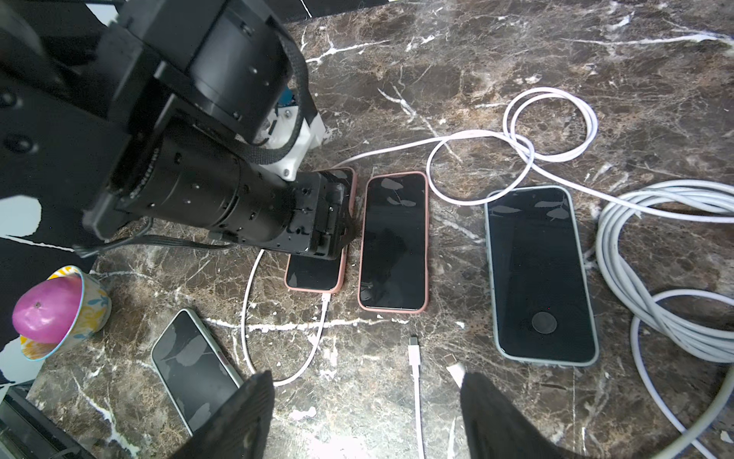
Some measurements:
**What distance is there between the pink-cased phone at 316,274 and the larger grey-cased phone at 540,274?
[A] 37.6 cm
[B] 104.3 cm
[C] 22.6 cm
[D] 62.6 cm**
C

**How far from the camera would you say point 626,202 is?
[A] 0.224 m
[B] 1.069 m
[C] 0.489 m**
A

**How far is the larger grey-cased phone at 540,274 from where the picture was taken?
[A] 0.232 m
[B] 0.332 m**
A

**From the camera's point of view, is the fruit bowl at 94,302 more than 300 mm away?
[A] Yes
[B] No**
A

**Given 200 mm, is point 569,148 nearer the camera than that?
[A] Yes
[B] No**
B

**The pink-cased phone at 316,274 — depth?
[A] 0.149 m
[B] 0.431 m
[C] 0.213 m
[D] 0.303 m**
D

